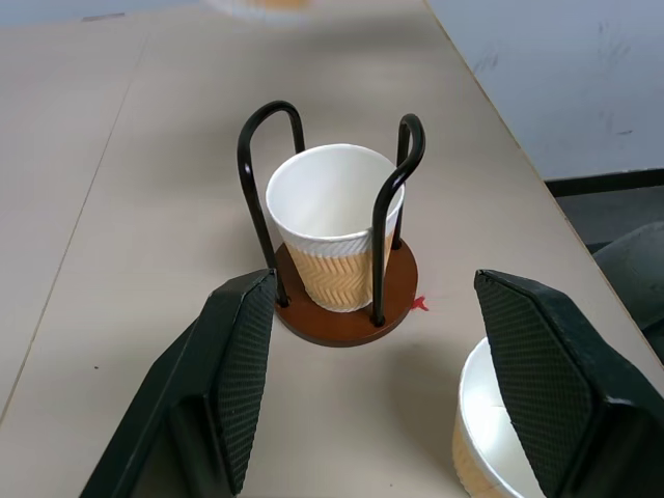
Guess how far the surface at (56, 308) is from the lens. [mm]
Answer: 295 mm
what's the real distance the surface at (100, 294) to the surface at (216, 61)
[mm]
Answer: 326 mm
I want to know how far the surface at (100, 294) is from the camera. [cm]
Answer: 29.9 cm
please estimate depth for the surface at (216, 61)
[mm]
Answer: 491 mm
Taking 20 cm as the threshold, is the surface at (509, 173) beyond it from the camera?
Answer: Yes
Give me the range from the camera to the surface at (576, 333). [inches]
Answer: 2.7 in
